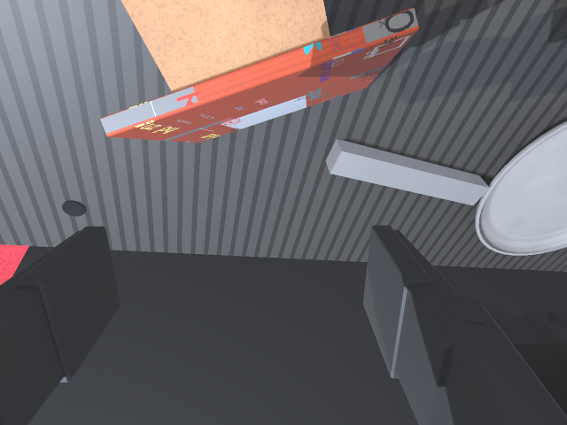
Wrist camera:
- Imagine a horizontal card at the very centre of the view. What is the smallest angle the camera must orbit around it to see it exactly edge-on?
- 46°
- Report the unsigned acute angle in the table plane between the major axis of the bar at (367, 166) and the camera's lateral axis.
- 19°
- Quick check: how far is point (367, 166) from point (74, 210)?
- 271 mm
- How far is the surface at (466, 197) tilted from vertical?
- 90°
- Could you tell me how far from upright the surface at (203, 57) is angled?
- 90°
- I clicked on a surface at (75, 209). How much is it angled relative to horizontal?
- 0°
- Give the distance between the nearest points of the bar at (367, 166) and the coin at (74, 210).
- 229 mm
